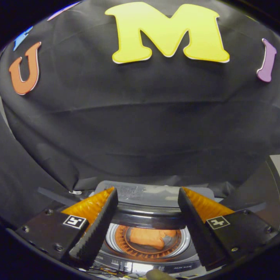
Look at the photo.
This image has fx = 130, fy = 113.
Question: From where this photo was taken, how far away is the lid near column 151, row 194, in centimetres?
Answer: About 30.2 cm.

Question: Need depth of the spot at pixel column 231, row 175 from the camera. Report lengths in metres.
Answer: About 0.771 m.

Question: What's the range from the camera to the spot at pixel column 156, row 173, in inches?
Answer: About 31.3 in.

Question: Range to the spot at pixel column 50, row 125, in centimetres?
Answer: About 52.6 cm.

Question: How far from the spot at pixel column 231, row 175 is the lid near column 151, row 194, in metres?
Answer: About 0.861 m.

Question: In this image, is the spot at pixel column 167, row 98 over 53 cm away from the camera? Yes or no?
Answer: No.

